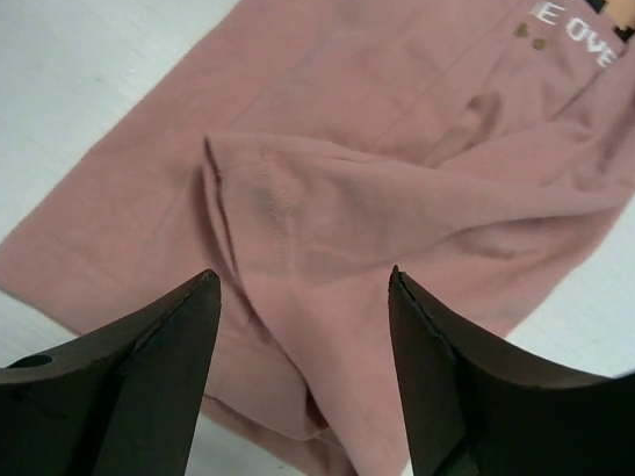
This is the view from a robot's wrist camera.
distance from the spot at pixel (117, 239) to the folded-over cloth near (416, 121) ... 15.4cm
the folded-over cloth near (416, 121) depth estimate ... 23.3cm
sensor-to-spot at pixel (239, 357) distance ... 19.4cm
